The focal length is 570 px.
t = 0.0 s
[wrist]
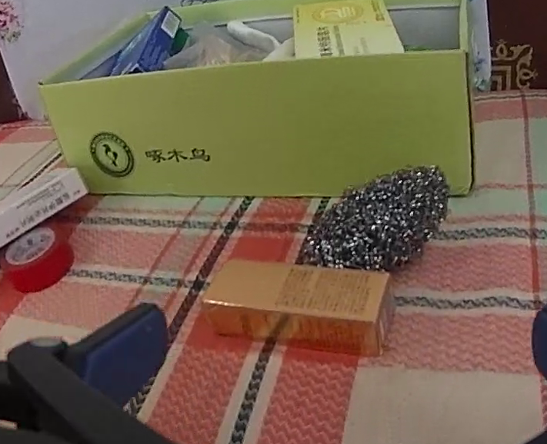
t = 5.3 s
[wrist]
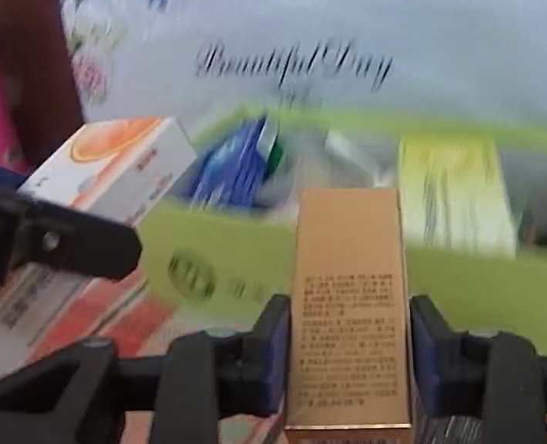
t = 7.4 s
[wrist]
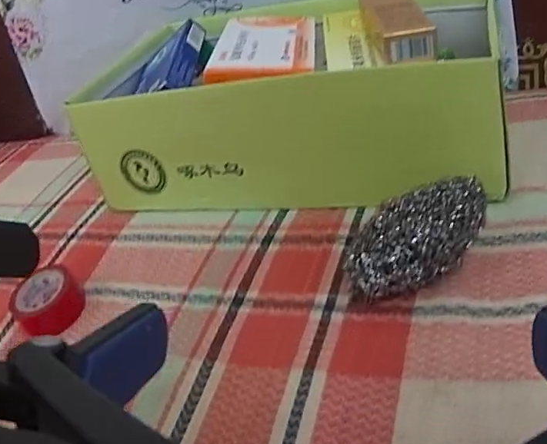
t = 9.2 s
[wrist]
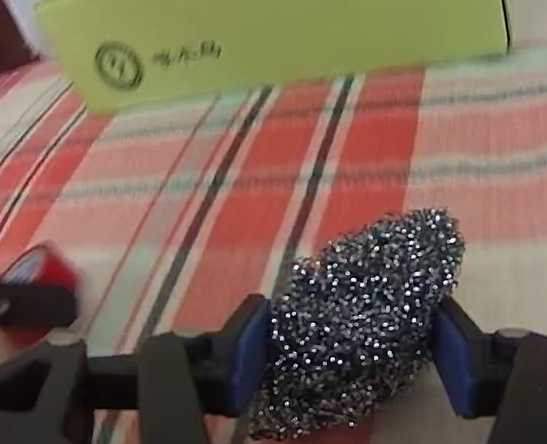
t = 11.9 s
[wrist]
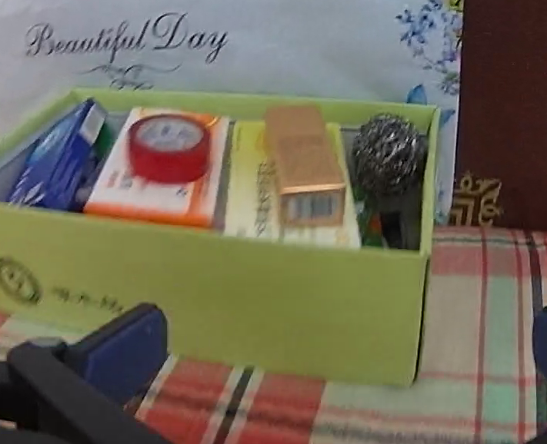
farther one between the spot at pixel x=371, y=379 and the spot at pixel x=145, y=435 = The spot at pixel x=371, y=379
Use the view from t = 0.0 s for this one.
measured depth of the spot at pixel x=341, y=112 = 30.0cm
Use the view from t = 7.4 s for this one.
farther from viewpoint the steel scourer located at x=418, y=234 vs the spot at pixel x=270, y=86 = The spot at pixel x=270, y=86
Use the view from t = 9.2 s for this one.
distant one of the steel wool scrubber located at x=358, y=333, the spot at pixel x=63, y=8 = The spot at pixel x=63, y=8
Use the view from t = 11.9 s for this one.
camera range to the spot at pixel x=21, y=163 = 36.6cm
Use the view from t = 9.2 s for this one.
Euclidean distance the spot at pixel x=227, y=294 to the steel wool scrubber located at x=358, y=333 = 10.0cm
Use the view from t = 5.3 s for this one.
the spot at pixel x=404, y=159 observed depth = 36.3cm
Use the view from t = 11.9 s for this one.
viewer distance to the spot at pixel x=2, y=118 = 45.7cm
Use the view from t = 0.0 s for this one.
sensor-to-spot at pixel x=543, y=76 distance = 40.8cm
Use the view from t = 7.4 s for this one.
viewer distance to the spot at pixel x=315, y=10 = 42.4cm
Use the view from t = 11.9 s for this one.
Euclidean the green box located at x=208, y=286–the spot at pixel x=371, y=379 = 9.3cm
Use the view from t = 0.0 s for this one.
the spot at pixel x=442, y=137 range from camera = 29.2cm
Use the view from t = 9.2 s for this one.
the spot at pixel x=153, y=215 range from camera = 27.3cm
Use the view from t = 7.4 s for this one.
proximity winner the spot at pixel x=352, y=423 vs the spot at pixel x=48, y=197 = The spot at pixel x=352, y=423
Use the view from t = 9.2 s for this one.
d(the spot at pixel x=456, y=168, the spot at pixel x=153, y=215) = 14.2cm
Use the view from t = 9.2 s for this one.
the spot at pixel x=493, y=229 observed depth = 19.6cm
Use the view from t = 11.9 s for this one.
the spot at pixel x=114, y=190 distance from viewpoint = 28.9cm
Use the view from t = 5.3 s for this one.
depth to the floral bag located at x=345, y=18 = 39.8cm
